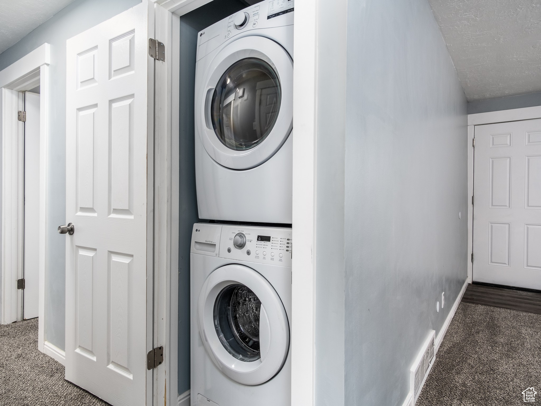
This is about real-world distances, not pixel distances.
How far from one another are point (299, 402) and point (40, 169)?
2109 millimetres

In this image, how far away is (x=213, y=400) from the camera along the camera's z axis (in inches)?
54.0

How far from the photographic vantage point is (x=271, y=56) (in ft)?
3.90

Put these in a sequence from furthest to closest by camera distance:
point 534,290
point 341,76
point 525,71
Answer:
1. point 534,290
2. point 525,71
3. point 341,76

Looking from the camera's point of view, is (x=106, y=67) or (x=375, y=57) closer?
(x=375, y=57)

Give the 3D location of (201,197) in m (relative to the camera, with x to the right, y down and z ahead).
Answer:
(-0.33, -0.03, 1.46)

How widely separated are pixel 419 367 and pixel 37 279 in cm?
293

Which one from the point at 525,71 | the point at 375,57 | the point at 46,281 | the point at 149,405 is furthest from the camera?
the point at 525,71

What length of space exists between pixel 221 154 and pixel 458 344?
6.92 feet

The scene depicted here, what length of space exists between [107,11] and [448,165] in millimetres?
2613

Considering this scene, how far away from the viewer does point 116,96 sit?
4.86 feet

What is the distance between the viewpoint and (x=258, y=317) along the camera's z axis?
1.35 meters

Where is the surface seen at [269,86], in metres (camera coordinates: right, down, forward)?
(-0.01, -0.47, 1.25)

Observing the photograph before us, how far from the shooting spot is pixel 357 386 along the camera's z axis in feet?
3.26

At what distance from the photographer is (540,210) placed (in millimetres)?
3432

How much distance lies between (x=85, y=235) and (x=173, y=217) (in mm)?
531

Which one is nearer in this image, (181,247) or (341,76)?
(341,76)

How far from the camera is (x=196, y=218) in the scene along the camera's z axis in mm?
1608

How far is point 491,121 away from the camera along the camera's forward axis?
11.7ft

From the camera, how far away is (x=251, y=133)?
1.31m

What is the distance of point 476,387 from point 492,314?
1377 mm

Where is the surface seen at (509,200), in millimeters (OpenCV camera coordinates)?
(2783, -26, 3600)

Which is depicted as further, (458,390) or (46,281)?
(46,281)
